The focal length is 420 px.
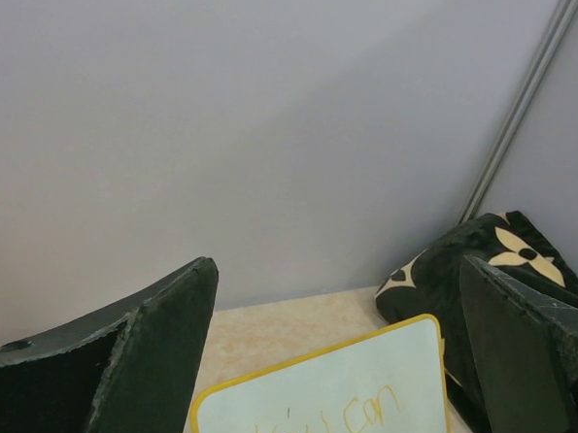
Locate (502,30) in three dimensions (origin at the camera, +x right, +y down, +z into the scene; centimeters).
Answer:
(40.7, -35.5, 75.1)

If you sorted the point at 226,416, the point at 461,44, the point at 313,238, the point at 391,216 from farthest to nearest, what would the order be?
the point at 391,216 → the point at 313,238 → the point at 461,44 → the point at 226,416

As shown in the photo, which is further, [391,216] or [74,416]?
[391,216]

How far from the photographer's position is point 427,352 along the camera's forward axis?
1.857 ft

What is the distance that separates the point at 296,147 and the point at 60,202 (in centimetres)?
36.4

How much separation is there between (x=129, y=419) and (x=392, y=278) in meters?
0.837

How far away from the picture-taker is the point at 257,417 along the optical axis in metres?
0.452

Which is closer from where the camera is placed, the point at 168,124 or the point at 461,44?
the point at 168,124

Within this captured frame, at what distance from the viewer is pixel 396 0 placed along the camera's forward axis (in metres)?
0.644

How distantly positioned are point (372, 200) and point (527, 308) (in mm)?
789

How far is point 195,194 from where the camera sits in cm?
70.6

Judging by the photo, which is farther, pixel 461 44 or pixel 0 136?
pixel 461 44

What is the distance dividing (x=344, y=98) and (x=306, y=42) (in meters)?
0.119

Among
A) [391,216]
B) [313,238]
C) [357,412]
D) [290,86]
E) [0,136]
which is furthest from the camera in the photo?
[391,216]

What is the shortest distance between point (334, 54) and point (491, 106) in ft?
1.335

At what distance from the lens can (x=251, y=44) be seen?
1.982ft

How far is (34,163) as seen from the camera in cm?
59.0

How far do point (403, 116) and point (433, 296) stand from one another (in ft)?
1.157

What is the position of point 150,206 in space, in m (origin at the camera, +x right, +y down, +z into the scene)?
(-0.215, -0.016, 0.687)

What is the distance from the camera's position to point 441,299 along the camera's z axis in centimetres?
77.8

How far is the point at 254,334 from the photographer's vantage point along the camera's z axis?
82.2cm

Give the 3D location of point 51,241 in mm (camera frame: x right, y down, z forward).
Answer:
(-348, 36, 659)

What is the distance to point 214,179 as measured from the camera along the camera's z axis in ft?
2.305
